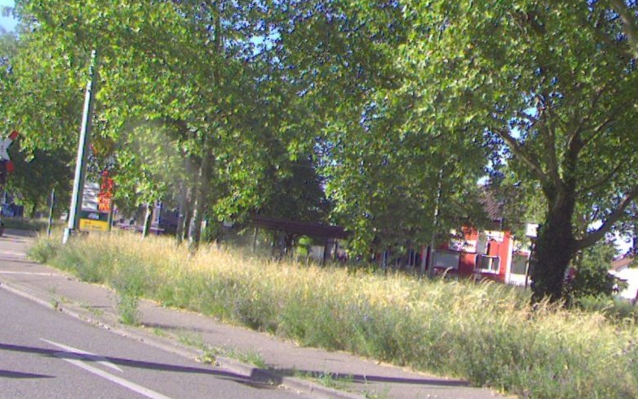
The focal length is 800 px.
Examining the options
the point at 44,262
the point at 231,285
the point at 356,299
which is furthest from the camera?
the point at 44,262

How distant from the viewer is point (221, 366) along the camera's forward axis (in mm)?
10761

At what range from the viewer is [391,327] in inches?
452

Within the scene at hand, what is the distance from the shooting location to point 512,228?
5579cm

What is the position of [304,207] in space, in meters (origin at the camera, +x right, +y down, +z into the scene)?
(-1.10, 0.66, 65.02)

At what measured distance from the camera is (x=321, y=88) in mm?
27422

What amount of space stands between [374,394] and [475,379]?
6.45 ft

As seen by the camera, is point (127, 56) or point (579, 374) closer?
point (579, 374)

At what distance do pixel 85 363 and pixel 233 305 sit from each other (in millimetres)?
5173

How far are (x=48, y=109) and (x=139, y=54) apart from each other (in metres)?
21.0

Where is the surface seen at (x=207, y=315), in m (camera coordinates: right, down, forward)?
(-2.14, 2.17, 15.40)

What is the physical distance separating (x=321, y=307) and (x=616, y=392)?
16.9ft

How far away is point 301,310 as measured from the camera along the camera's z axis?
13102 millimetres

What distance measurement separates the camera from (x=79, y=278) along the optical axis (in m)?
20.2

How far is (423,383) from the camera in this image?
10349 millimetres

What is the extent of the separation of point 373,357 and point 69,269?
1253 centimetres

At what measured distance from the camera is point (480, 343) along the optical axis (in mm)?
10983

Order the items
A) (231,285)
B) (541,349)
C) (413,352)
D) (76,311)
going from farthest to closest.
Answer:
(231,285)
(76,311)
(413,352)
(541,349)

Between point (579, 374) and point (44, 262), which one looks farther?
point (44, 262)

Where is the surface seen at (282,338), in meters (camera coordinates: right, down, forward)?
(-0.58, 2.19, 13.00)

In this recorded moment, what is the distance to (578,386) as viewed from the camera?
31.4 feet

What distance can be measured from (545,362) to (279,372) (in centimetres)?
340

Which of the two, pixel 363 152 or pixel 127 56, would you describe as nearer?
pixel 127 56
